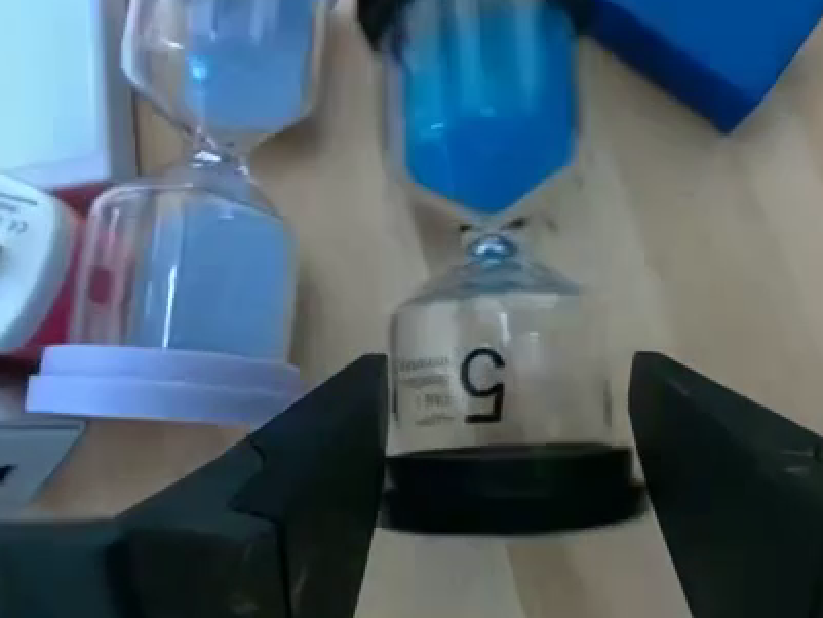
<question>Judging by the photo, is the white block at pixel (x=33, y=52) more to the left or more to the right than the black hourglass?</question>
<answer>Left.</answer>
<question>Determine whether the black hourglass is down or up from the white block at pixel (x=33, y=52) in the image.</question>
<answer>Down.</answer>
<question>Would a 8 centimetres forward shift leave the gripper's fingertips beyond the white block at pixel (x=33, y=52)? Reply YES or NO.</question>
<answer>YES.</answer>
